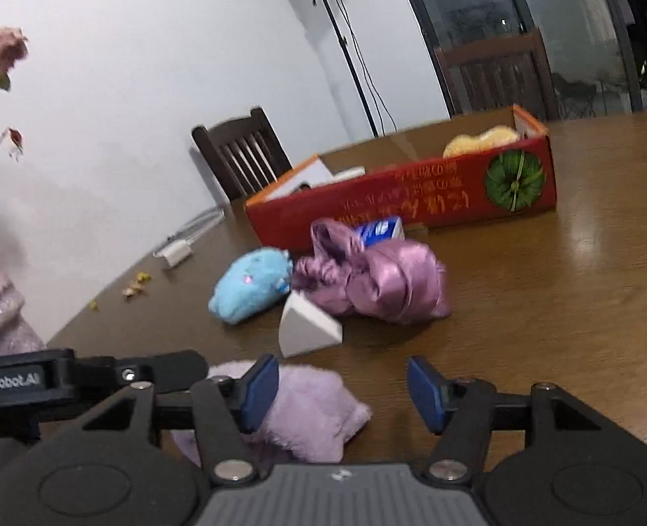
Input: Is the separation between the spot at pixel 299,429 and the camera under 80mm?
[A] Yes [B] No
Output: B
Input: The spot at pixel 570,450 or the spot at pixel 531,313: which one is farther away from the camera?
[A] the spot at pixel 531,313 [B] the spot at pixel 570,450
Output: A
Input: Which object has the greater depth, the spot at pixel 496,5 or the spot at pixel 120,381?
[A] the spot at pixel 120,381 [B] the spot at pixel 496,5
Output: B
Input: How far is the spot at pixel 513,82 from where the picture was taken?
[A] 2108mm [B] 581mm [C] 1107mm [D] 4013mm
Output: C
Input: Need depth of the spot at pixel 280,158 from the camera.
[A] 710mm [B] 4225mm [C] 2331mm [D] 1286mm
Output: D
